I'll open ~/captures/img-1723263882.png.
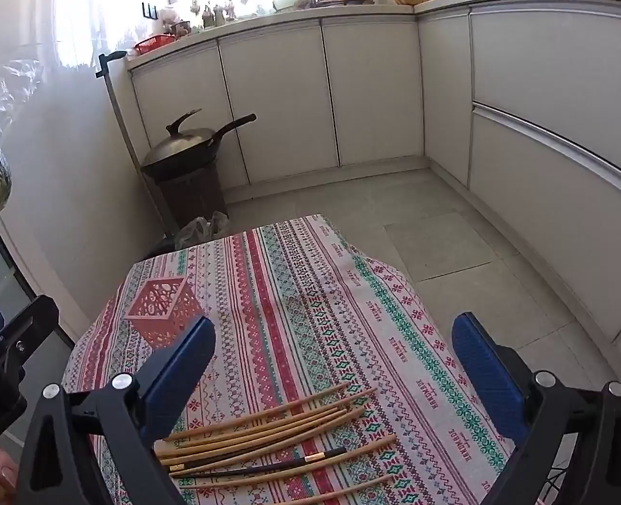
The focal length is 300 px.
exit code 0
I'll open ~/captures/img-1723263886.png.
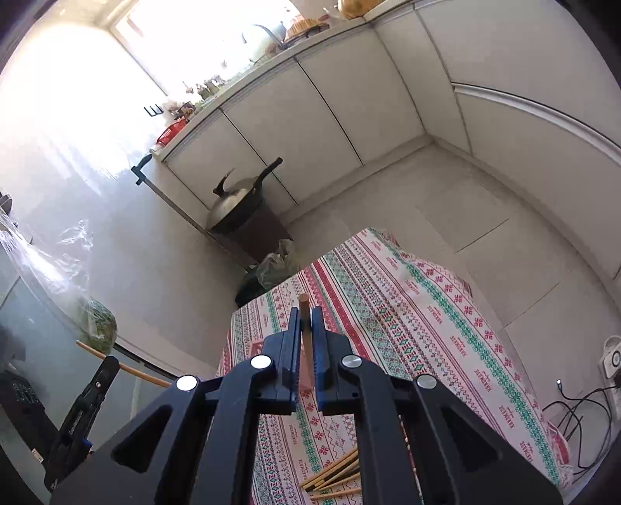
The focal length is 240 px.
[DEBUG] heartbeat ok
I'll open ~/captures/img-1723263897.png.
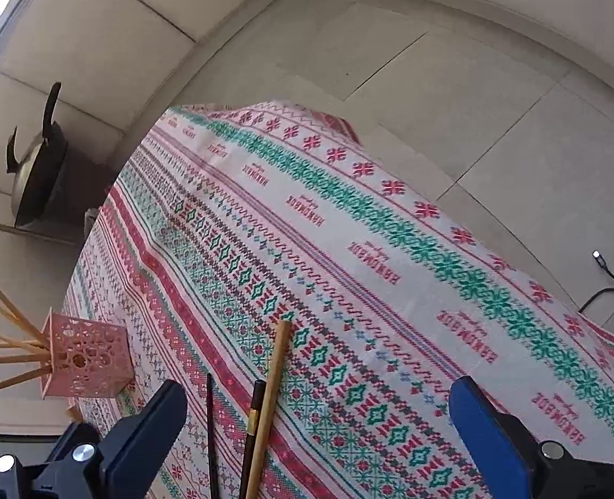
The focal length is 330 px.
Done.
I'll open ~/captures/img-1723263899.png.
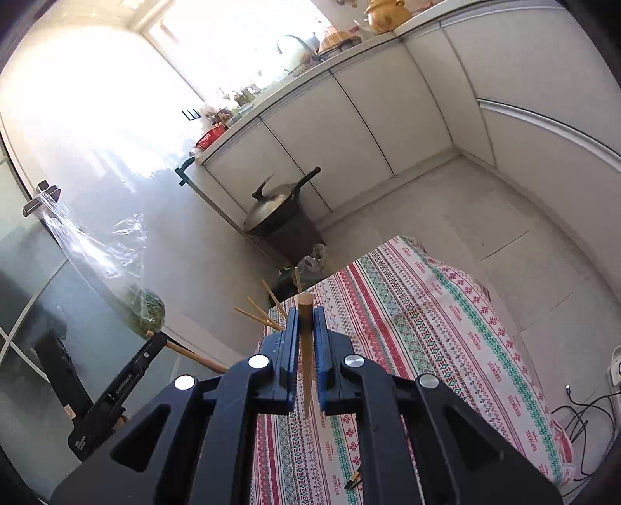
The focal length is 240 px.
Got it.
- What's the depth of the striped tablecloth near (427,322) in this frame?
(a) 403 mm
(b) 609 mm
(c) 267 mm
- a
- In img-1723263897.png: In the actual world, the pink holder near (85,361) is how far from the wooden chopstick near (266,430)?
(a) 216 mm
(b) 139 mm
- a
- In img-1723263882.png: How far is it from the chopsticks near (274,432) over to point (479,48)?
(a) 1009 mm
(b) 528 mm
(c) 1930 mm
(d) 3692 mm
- a
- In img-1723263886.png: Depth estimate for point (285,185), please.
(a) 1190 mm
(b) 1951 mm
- a
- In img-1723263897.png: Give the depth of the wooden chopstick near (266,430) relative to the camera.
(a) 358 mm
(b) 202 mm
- b
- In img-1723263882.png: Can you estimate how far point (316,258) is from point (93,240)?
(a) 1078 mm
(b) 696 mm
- b
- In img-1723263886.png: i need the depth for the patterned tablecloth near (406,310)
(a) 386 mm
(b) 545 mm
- a
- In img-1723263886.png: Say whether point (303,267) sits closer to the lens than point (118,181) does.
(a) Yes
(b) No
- b
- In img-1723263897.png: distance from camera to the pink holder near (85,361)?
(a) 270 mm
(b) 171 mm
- a
